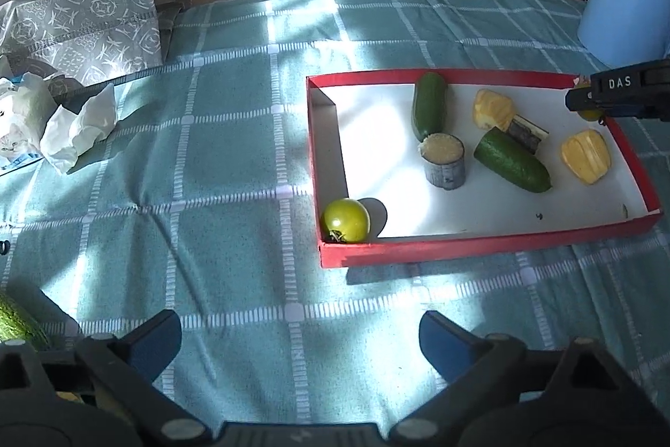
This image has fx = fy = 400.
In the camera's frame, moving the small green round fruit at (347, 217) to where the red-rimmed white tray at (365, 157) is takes 1.0 inches right, 2.0 inches up and 2.8 inches forward.
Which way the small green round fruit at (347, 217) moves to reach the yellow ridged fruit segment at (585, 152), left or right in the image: right.
